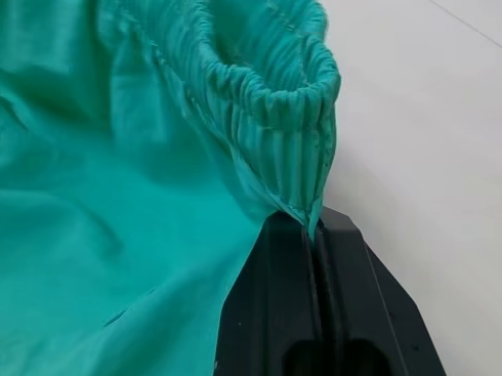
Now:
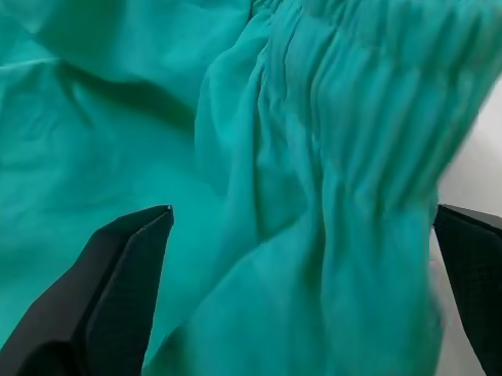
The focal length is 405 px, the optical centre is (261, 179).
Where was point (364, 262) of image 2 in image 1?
[222, 192]
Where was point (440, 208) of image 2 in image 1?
on the gripper
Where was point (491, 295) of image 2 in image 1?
on the gripper
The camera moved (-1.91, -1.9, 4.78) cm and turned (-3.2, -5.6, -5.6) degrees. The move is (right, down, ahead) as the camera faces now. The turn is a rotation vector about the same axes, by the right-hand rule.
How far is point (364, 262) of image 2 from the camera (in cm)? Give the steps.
Match in image 1: (222, 192)
Lens distortion: small
Without the rotation = (222, 192) rotated by (3.2, 5.6, 5.6) degrees = (262, 167)
Shift in x = 262 - 364 = -102 px
Pixels from centre = 262 - 261 = 1 px
Depth = (focal length × move right - pixels from centre × move ahead) / shift = (405 × (-1.91) - 1 × 4.78) / (-102) = (-773.55 - 4.78) / (-102) = -778.33 / (-102) = 7.6 cm
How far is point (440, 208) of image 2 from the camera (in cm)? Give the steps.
Match in image 1: it moves with the camera, so can't triangulate
Estimated depth ≈ 7.9 cm
